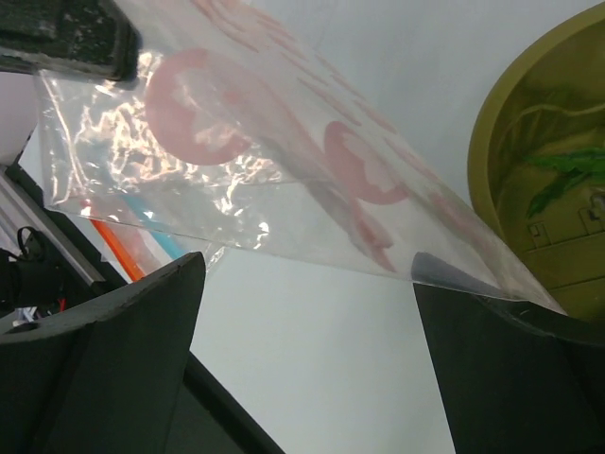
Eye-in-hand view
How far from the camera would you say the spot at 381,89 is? 36.6 cm
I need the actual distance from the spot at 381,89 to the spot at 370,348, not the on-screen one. 25.8 cm
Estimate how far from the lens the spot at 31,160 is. 58.1 cm
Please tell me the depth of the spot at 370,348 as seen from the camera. 33.6 cm
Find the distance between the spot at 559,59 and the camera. 17.1 cm
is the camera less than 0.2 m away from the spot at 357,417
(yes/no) no
